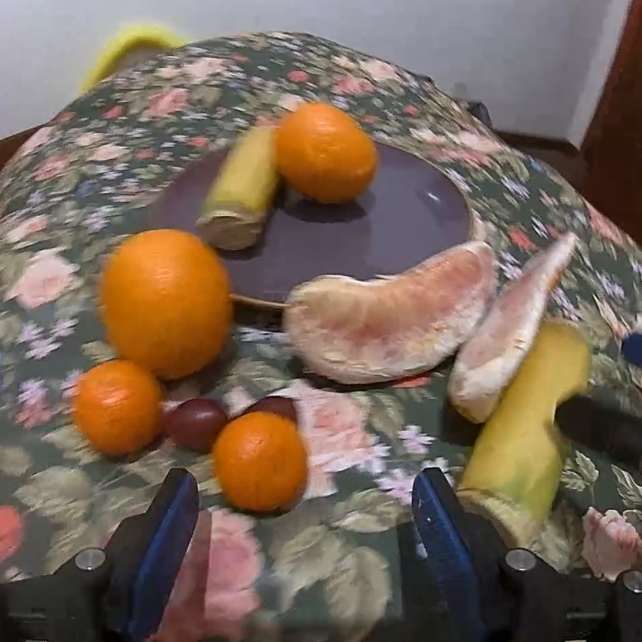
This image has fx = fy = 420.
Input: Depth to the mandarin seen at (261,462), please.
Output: I'd say 13.4 cm.
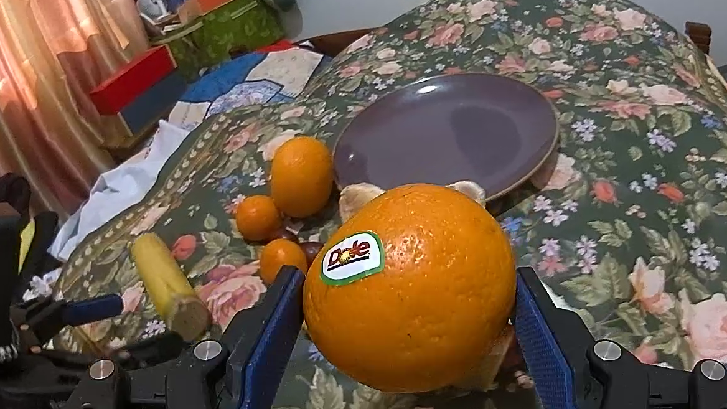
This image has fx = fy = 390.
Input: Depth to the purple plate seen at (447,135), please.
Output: I'd say 34.3 cm.
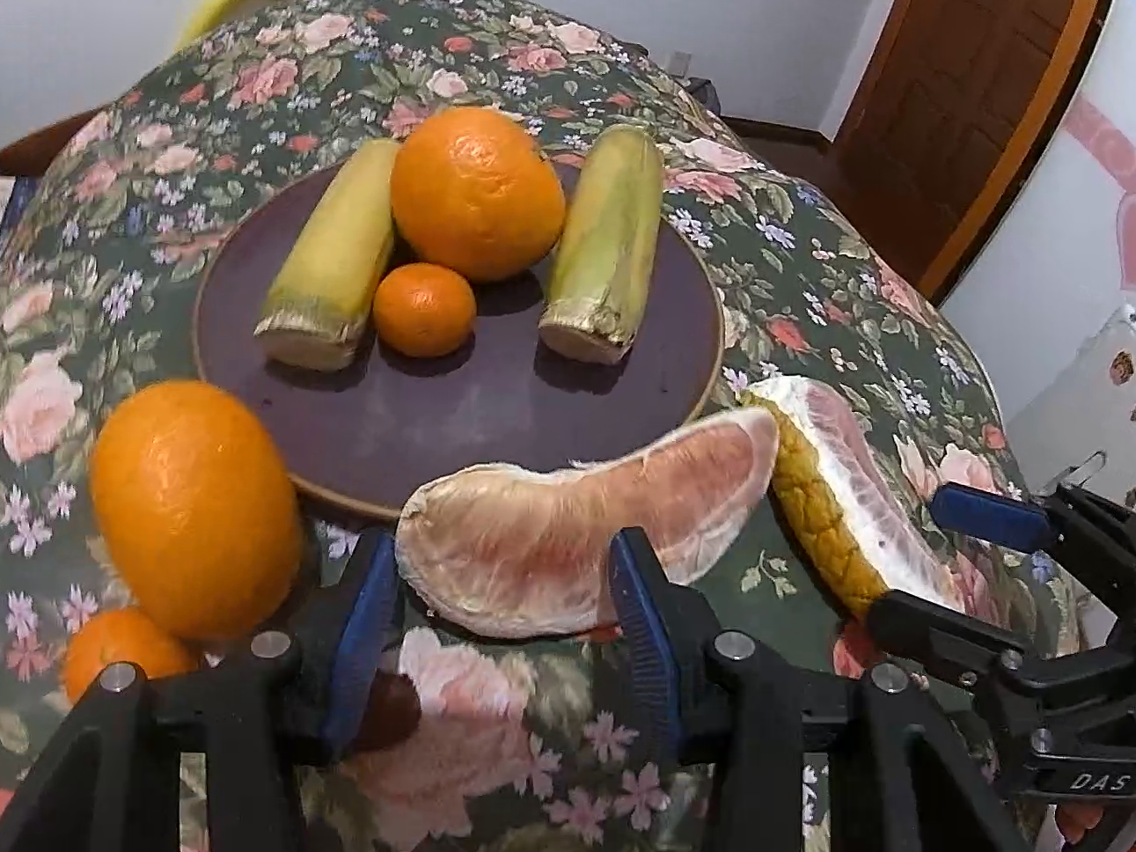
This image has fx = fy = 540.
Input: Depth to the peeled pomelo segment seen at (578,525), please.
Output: I'd say 12.2 cm.
